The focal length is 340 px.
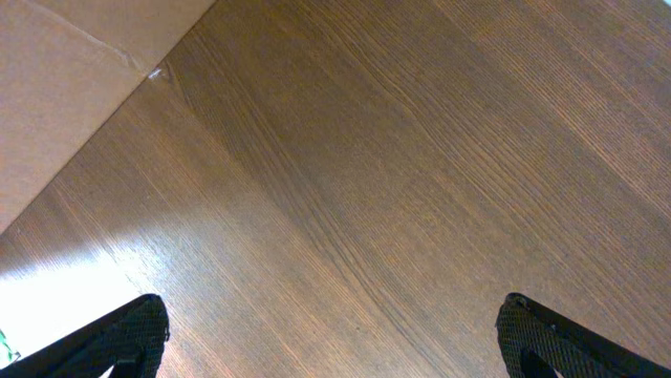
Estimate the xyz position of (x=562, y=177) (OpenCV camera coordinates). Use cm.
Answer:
(22.9, -1.2, 34.2)

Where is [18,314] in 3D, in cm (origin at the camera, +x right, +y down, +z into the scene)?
(-41.2, 16.1, 43.7)

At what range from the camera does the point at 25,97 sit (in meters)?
0.330

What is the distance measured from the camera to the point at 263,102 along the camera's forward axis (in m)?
0.393

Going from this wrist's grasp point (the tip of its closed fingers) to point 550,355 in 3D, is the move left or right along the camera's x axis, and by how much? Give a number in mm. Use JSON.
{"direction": "right", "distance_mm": 47}

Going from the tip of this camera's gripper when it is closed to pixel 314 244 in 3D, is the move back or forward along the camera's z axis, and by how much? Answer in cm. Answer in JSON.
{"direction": "forward", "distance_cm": 28.3}

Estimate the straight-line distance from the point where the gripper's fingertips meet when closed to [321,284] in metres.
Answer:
0.290

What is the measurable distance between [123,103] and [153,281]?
0.224 m

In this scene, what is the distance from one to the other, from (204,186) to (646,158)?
0.466 m

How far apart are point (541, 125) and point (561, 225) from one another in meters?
0.103

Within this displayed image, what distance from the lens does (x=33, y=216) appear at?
1.436 ft

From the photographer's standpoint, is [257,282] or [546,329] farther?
[257,282]

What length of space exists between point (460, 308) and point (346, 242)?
5.39 inches

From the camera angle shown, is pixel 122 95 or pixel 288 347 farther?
pixel 122 95

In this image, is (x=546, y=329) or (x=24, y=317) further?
(x=24, y=317)

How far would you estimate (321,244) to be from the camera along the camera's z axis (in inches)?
14.86

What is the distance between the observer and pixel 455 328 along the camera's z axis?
1.157 ft

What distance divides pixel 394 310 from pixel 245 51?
0.338 meters

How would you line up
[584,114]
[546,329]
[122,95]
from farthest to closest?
[122,95], [584,114], [546,329]

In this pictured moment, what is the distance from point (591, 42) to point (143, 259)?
21.74 inches

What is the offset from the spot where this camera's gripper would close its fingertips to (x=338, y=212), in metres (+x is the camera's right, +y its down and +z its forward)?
(0.003, -0.009, 0.280)

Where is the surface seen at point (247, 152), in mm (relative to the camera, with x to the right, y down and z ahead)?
(-103, -43, 394)

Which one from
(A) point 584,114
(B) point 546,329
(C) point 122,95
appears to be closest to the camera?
(B) point 546,329

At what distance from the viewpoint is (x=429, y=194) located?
0.361m

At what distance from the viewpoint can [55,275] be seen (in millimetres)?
430

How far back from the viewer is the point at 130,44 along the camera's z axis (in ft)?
1.219

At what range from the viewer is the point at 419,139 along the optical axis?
1.196 ft
